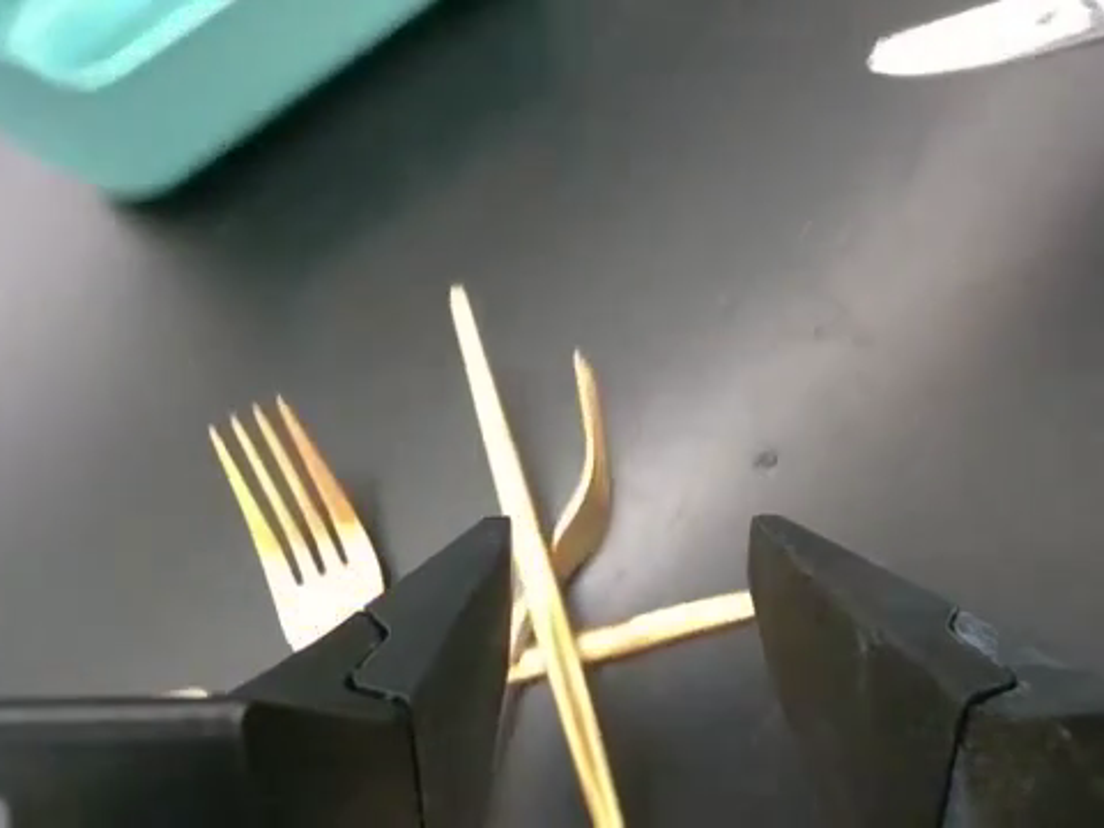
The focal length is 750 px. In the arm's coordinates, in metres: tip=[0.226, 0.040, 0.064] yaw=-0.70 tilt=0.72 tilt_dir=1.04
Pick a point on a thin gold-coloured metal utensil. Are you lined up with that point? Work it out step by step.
Thin gold-coloured metal utensil: pixel (318, 594)
Where the gripper would land, going straight down: (652, 608)
Offset right in the picture ≈ -0.082 m
Offset up in the picture ≈ 0.004 m
Picture right, in the arm's axes = (cos(yaw), sin(yaw)) = (cos(-0.70), sin(-0.70)) = (0.765, -0.644)
Picture up, in the arm's axes = (-sin(yaw), cos(yaw)) = (0.644, 0.765)
Move = offset right × picture right + offset up × picture up = -0.082 × (0.765, -0.644) + 0.004 × (0.644, 0.765) = (-0.060, 0.056) m
Target = tip + move = (0.226, 0.040) + (-0.060, 0.056) = (0.166, 0.096) m
Length of the move = √((-0.060)² + 0.056²) = 0.082 m
Lined up (within 0.02 m)? 0.082 ≥ 0.02, so no
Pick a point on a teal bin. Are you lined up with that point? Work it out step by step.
Teal bin: pixel (125, 83)
Where the gripper would land, going straight down: (652, 608)
Offset right in the picture ≈ -0.129 m
Offset up in the picture ≈ 0.130 m
Picture right, in the arm's axes = (cos(yaw), sin(yaw)) = (cos(-0.70), sin(-0.70)) = (0.765, -0.644)
Picture up, in the arm's axes = (-sin(yaw), cos(yaw)) = (0.644, 0.765)
Move = offset right × picture right + offset up × picture up = -0.129 × (0.765, -0.644) + 0.130 × (0.644, 0.765) = (-0.015, 0.183) m
Target = tip + move = (0.226, 0.040) + (-0.015, 0.183) = (0.211, 0.223) m
Length of the move = √((-0.015)² + 0.183²) = 0.184 m
Lined up (within 0.02 m)? 0.184 ≥ 0.02, so no
